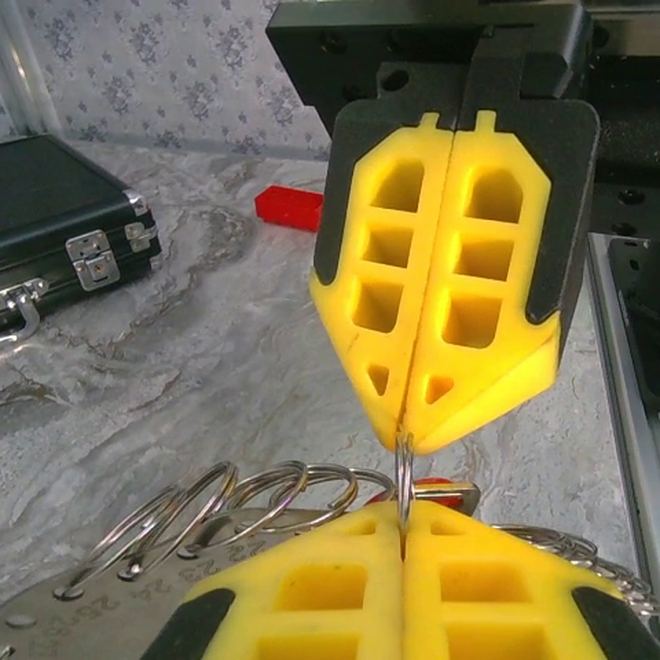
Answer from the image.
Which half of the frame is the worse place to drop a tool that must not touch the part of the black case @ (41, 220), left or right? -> Left.
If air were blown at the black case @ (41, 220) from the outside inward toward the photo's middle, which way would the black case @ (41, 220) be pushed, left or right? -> Right.
